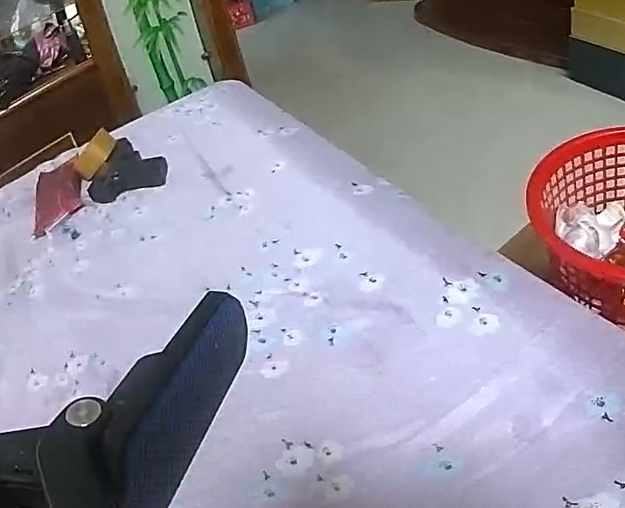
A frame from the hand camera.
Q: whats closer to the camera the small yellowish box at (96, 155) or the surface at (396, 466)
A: the surface at (396, 466)
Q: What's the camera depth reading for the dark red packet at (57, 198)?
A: 696 mm
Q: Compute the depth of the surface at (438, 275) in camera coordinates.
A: 415 mm
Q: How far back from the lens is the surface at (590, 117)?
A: 1801 mm
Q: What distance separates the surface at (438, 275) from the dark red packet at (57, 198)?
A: 544 mm
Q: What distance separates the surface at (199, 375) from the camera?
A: 98 mm
